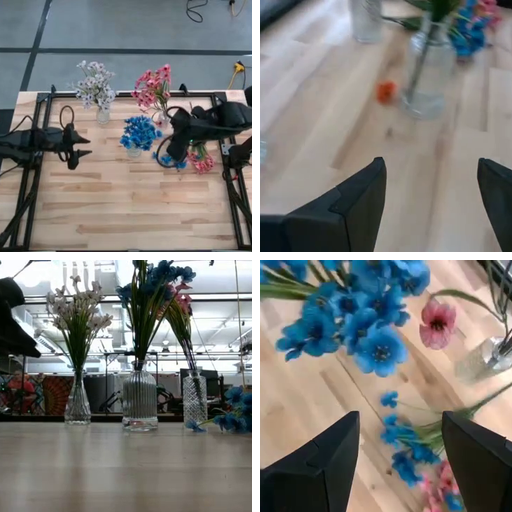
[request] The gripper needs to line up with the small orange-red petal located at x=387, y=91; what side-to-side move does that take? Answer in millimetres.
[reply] 47 millimetres to the left
